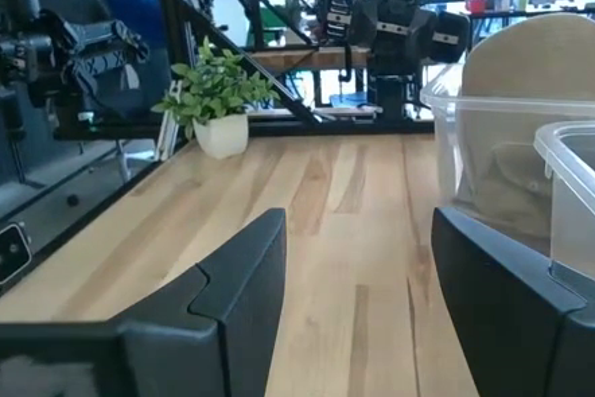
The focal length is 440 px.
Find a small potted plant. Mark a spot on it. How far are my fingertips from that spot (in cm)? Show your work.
Where the fingertips would meet: pixel (369, 234), depth ~ 10.9 cm
Small potted plant: pixel (216, 97), depth ~ 64.5 cm
Ahead = object depth - fingertip depth = 64.5 - 10.9 = 53.6 cm
Right of the fingertips ~ -17.4 cm
Down from the fingertips ~ -11.1 cm
Total distance = sqrt(ahead**2 + right**2 + down**2) = sqrt(53.6**2 + (-17.4)**2 + (-11.1)**2) = 57.4 cm
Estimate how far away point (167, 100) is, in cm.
66.8
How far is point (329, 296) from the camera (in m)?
0.37
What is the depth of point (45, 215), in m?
2.60
